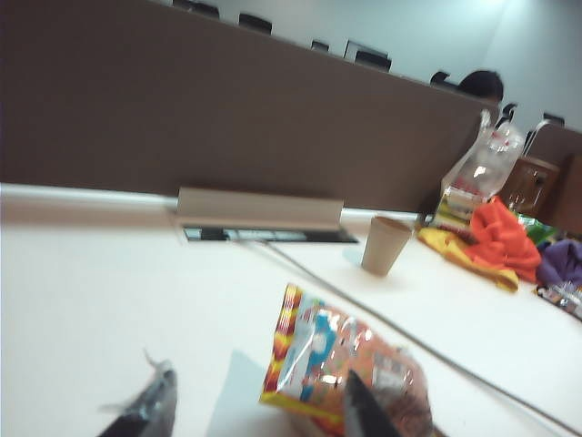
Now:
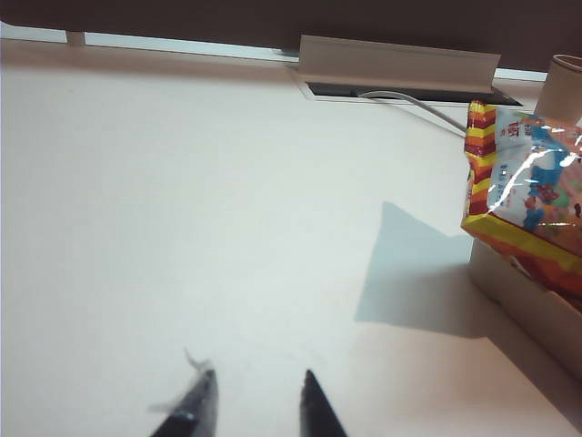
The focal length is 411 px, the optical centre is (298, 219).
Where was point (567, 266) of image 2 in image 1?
[335, 420]
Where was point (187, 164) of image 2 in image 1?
[61, 326]
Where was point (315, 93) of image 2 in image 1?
[189, 238]
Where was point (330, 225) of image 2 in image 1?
[185, 379]
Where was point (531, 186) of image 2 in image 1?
[308, 366]
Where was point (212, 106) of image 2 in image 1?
[91, 259]
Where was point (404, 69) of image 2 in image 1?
[268, 212]
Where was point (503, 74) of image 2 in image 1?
[349, 213]
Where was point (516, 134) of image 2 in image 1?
[307, 320]
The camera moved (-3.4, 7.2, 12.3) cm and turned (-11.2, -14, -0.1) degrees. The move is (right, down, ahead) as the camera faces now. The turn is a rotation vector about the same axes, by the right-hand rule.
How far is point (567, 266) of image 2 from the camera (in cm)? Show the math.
In image 1: (335, 420)
Lens distortion: small
Without the rotation = (335, 420) rotated by (11.2, 14, 0.1) degrees = (434, 335)
Shift in x = 434 − 567 = -133 px
Pixels from centre = 434 − 298 = 136 px
Depth = (focal length × move right − pixels from centre × move ahead) / shift = (411 × (-3.4) − 136 × 12.3) / (-133) = (-1397.4 − 1672.8) / (-133) = -3070.2 / (-133) = 23.1 cm
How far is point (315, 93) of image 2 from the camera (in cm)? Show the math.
In image 1: (189, 238)
Lens distortion: small
Without the rotation = (189, 238) rotated by (11.2, 14, 0.1) degrees = (292, 157)
Shift in y = 157 − 93 = 64 px
Pixels from centre = 157 − 219 = -62 px
Depth = (focal length × move down − pixels from centre × move ahead) / shift = (411 × 7.2 − (-62) × 12.3) / 64 = (2959.2 − (-762.6)) / 64 = 3721.8 / 64 = 58.2 cm
